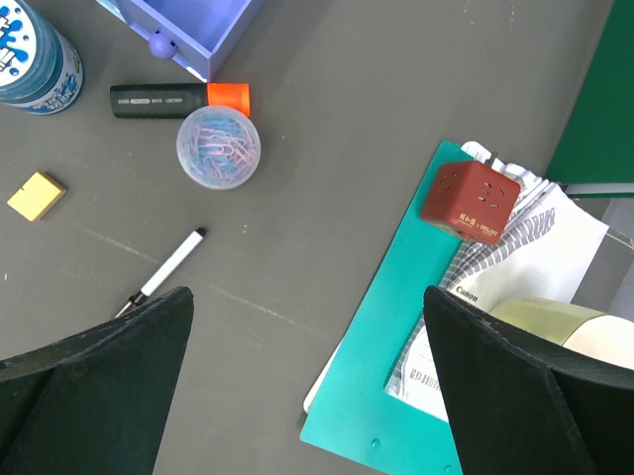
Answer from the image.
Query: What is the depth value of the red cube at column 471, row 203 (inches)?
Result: 12.6in, roughly.
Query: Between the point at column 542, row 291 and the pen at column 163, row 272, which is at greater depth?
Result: The farther one is the point at column 542, row 291.
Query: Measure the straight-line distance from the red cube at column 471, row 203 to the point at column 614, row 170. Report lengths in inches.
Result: Around 5.1in, point to point.
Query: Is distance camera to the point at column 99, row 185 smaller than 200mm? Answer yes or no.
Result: No
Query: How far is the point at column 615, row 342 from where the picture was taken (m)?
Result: 0.289m, roughly.
